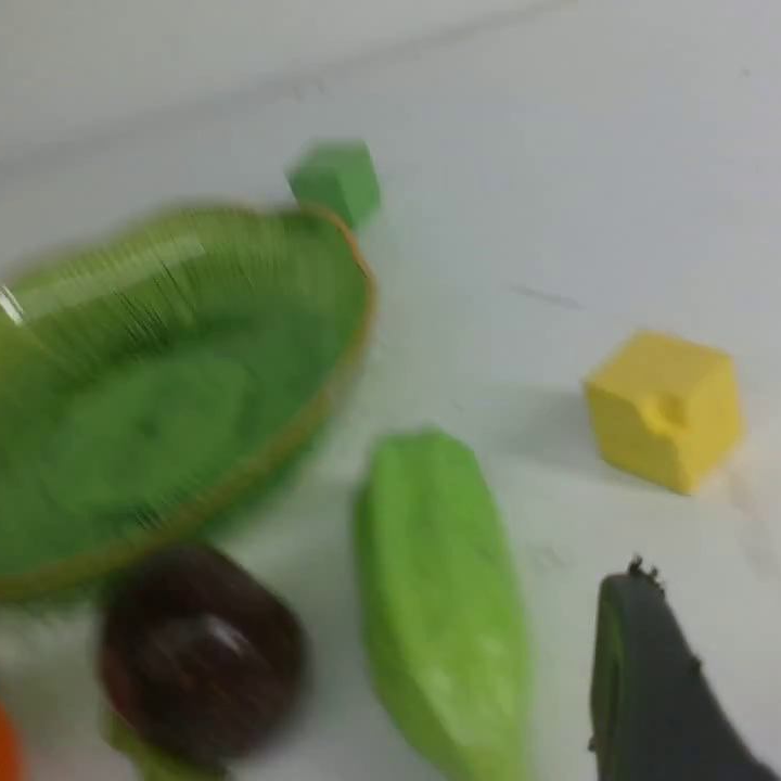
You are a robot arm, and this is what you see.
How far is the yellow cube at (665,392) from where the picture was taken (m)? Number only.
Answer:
0.312
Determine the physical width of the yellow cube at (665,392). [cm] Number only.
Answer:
5.6
